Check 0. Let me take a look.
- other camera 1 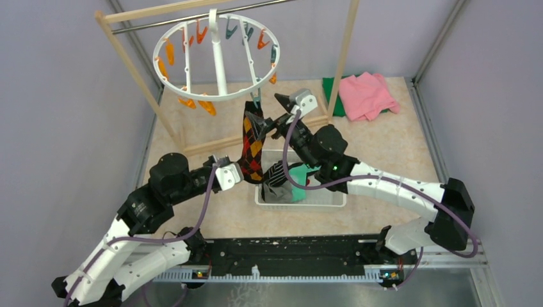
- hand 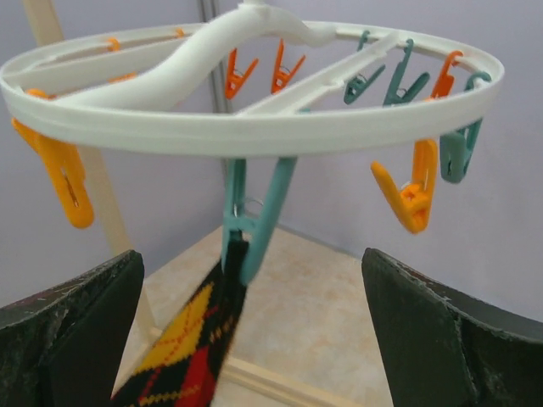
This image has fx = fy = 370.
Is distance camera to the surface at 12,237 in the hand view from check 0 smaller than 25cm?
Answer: No
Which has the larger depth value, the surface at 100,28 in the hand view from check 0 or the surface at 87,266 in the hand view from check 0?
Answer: The surface at 87,266 in the hand view from check 0
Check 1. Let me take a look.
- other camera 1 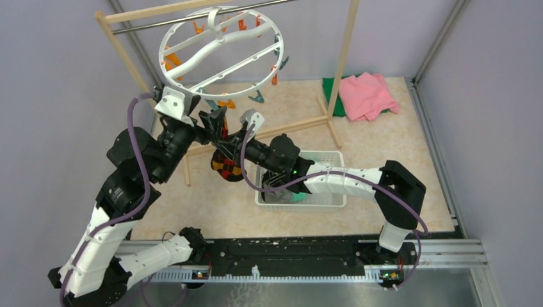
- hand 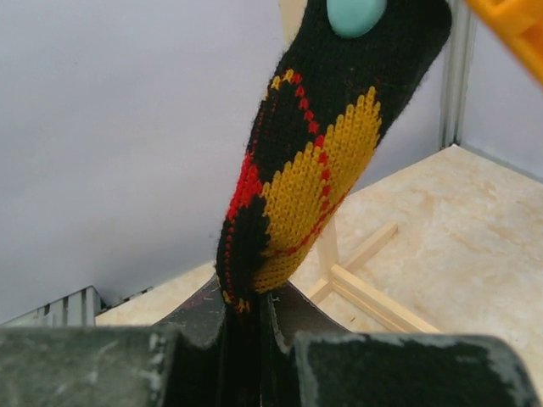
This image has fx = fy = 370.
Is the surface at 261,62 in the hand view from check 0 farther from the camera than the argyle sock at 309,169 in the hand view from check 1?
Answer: Yes
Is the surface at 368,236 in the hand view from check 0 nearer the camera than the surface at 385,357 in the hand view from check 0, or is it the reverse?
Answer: The surface at 385,357 in the hand view from check 0
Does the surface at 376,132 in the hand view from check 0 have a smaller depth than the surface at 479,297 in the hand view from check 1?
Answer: Yes
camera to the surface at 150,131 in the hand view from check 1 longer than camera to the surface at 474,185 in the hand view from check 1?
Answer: No
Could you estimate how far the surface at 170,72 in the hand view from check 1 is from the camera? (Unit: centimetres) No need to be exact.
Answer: 48cm
